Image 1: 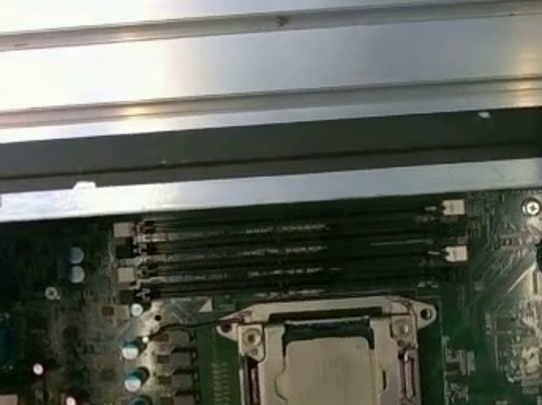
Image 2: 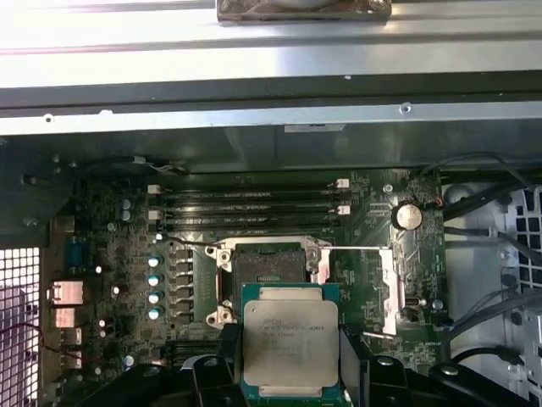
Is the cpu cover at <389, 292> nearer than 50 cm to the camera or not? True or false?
true
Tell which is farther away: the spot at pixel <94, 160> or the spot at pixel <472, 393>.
the spot at pixel <94, 160>
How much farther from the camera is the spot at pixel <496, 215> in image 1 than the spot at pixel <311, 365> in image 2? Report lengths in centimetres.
14.2 cm
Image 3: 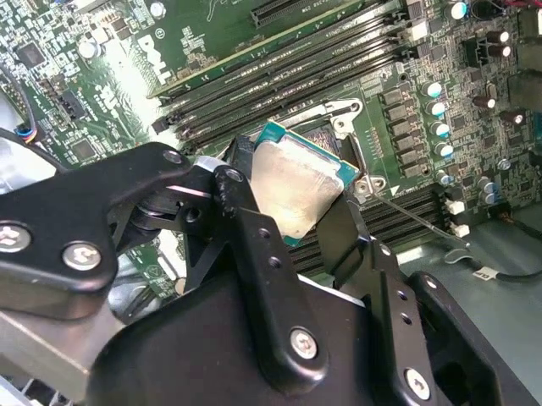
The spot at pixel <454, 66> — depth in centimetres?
about 19.6 cm
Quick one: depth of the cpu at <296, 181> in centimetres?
about 14.2 cm
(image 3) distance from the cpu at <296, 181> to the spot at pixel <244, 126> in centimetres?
about 8.0 cm
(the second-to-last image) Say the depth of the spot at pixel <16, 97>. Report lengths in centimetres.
about 13.1 cm
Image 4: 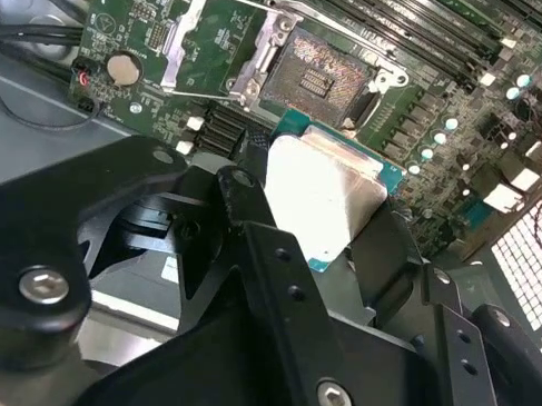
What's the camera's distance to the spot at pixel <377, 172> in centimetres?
about 14.1 cm
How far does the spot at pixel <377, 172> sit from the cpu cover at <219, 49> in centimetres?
about 17.5 cm
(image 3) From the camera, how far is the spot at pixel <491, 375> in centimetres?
about 8.4 cm
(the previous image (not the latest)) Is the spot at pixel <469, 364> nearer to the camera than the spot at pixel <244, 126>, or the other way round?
the spot at pixel <469, 364>
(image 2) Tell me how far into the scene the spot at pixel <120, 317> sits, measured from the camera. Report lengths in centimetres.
about 27.1 cm
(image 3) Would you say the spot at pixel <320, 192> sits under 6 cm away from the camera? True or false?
false
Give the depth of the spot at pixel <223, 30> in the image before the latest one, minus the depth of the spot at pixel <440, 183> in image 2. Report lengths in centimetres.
-8.8 cm
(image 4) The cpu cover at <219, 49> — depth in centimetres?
about 27.9 cm
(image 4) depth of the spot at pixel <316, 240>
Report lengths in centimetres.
about 15.4 cm
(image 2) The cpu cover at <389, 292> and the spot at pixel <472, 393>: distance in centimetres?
about 13.1 cm
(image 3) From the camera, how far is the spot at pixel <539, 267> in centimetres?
about 19.8 cm
